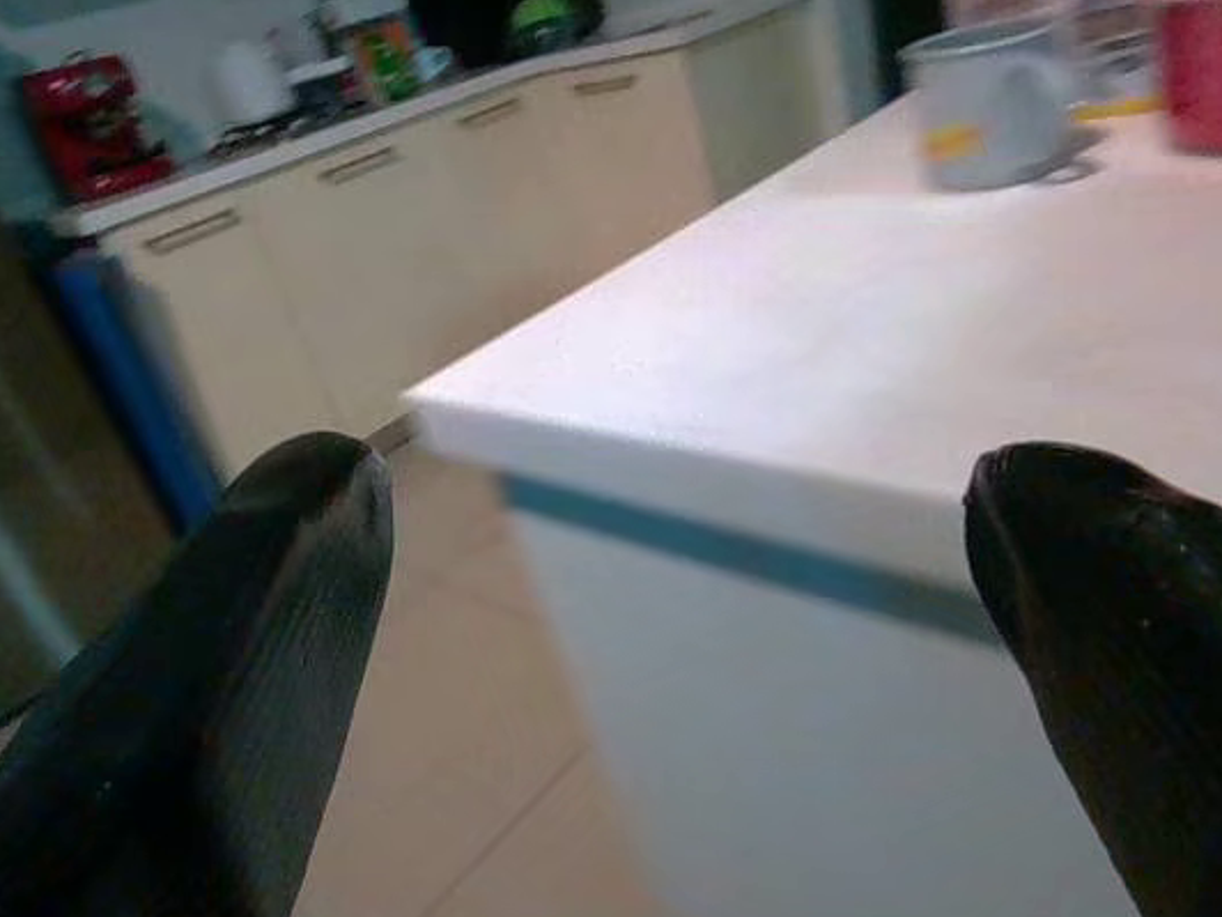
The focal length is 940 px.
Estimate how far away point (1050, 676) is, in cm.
8.6
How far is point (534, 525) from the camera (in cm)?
44.1
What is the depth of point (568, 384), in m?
0.42
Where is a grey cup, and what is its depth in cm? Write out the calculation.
Position in the image: (995, 99)
Edge pixels: (918, 117), (1070, 95)
Size in pixels = √((1070 - 918)² + (117 - 95)²) = 154 px
Physical size ≈ 7.6 cm
Depth = focal length × physical size / size in pixels = 940 × 7.6 / 154 = 46.4 cm
